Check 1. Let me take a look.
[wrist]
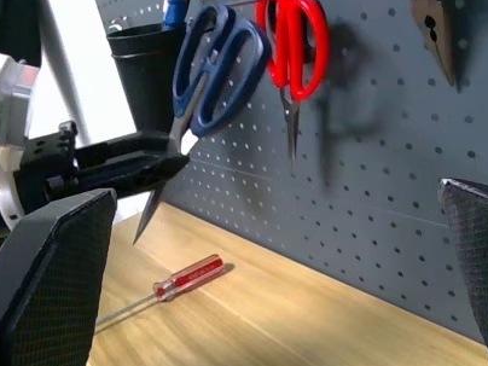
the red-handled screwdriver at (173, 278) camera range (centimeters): 56.8
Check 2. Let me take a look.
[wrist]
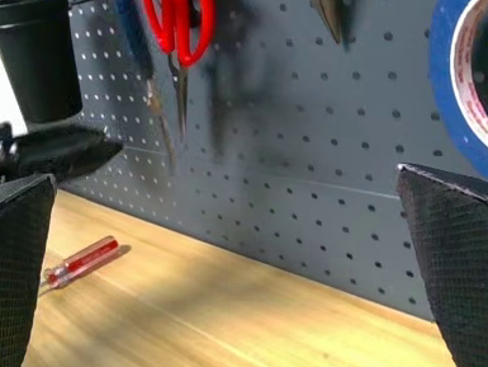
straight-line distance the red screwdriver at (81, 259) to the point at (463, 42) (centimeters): 44.4
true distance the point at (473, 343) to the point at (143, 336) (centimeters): 38.2
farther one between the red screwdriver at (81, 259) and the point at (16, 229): red screwdriver at (81, 259)
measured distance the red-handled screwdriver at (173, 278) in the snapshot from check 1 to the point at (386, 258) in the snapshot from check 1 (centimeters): 25.7
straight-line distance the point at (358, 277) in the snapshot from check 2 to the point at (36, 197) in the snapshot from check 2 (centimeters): 36.8
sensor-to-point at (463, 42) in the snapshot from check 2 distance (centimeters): 25.8
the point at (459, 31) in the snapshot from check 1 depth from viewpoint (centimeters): 28.8
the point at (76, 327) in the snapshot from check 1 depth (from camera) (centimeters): 7.8
